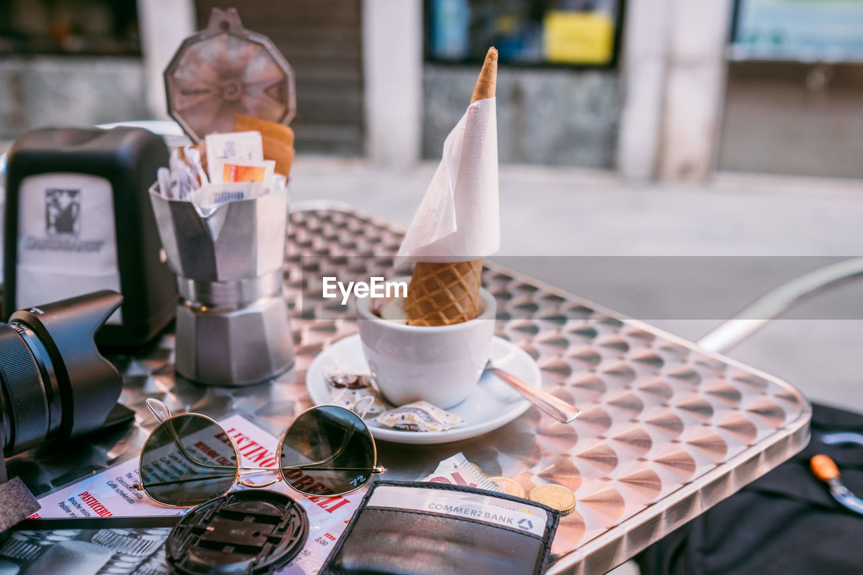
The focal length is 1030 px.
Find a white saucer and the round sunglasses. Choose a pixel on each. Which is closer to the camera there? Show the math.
White saucer: at (471, 409), depth ≈ 63.5 cm
Round sunglasses: at (216, 465), depth ≈ 57.2 cm
Comparison: 57.2 < 63.5
Closer: round sunglasses
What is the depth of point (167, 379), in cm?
68.7
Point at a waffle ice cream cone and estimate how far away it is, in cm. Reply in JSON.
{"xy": [452, 278], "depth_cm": 60.4}
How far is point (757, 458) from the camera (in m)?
0.62
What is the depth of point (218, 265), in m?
0.63
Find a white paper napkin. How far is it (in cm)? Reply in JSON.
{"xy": [460, 196], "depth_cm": 59.2}
